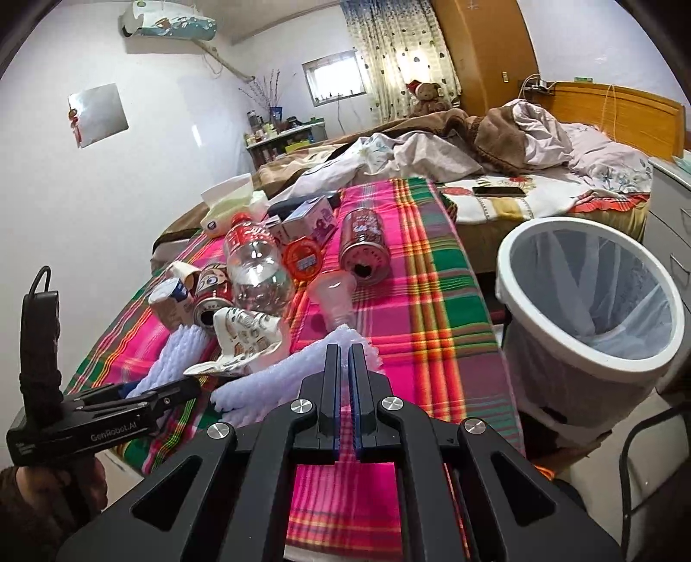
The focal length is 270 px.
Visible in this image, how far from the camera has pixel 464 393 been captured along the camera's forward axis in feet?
0.467

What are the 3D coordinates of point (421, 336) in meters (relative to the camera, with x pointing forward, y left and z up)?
(0.190, -0.062, -0.036)

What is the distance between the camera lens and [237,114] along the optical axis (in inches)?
82.22

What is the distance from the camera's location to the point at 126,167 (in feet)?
3.529

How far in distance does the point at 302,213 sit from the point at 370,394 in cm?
27.5

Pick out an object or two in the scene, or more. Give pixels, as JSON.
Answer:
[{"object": "clear plastic cup", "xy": [334, 294]}, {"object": "lined white trash bin", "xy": [605, 360]}]

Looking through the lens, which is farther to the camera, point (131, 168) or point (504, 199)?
point (131, 168)

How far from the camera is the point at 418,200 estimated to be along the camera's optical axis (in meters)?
0.391

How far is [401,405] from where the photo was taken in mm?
76

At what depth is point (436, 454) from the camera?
0.178ft

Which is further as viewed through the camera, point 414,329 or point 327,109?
point 327,109

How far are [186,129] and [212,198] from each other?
5.424 feet

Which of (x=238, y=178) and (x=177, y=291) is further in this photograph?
(x=238, y=178)

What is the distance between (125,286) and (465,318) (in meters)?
1.591

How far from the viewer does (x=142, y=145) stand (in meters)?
1.158

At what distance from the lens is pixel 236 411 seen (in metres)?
0.151

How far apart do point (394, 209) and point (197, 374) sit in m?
0.344

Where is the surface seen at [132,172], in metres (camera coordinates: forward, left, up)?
(1.126, 1.228, 0.685)
